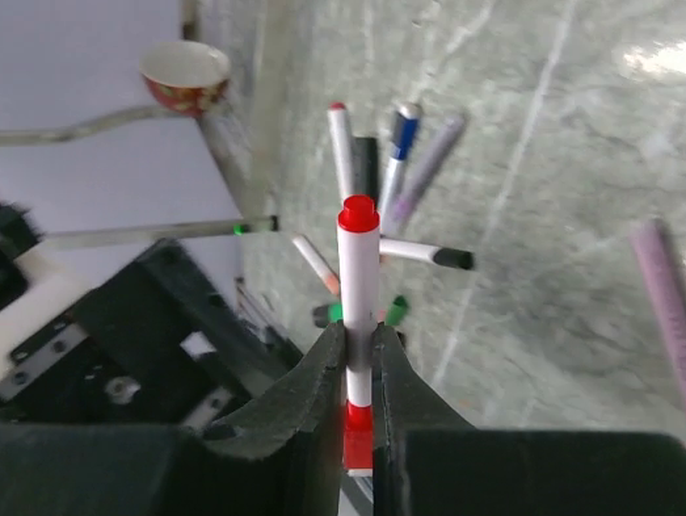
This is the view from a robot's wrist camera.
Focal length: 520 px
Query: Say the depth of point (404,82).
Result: ~36.3 cm
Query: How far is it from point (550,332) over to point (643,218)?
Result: ~8.3 cm
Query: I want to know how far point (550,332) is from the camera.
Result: ~26.7 cm
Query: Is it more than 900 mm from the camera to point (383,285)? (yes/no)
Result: no
